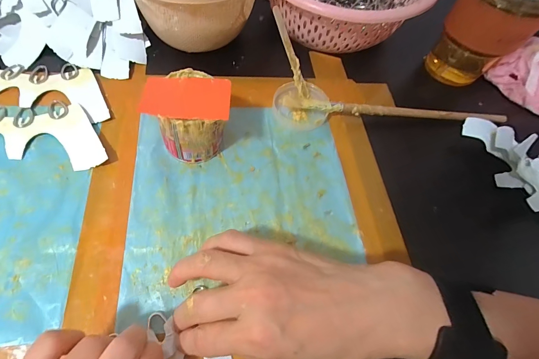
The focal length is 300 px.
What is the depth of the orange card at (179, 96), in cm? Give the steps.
Edges: (141, 96), (230, 99)
Real size ≈ 8.1 cm
Size in pixels = √((230 − 141)² + (99 − 96)²) = 89 px
Depth = focal length × real size ÷ size in pixels = 300 × 8.1 ÷ 89 = 27.3 cm
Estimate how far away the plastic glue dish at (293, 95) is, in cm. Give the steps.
Edges: (272, 100), (329, 100)
Real size ≈ 6.7 cm
Size in pixels = 329 − 272 = 57 px
Depth = focal length × real size ÷ size in pixels = 300 × 6.7 ÷ 57 = 35.3 cm
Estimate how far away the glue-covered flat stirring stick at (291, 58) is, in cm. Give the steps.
Edges: (276, 6), (305, 98)
Real size ≈ 11.3 cm
Size in pixels = √((305 − 276)² + (98 − 6)²) = 96 px
Depth = focal length × real size ÷ size in pixels = 300 × 11.3 ÷ 96 = 35.3 cm
